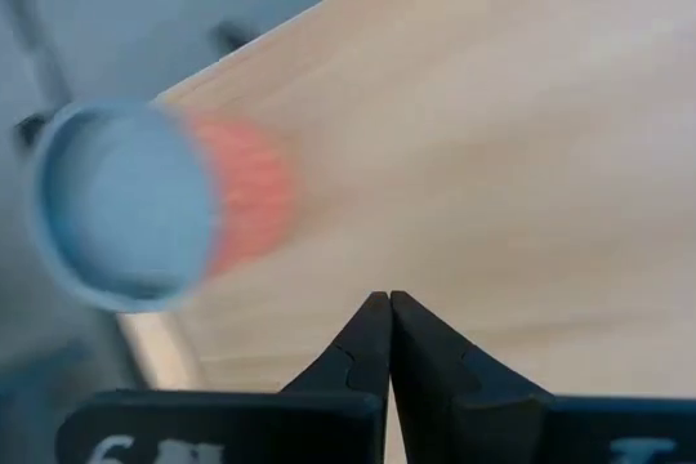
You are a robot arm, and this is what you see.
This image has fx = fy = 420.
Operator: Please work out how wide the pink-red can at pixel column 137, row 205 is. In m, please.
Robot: That'd be about 0.058m.
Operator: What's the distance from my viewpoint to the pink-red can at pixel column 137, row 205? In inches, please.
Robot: Roughly 4.8in.
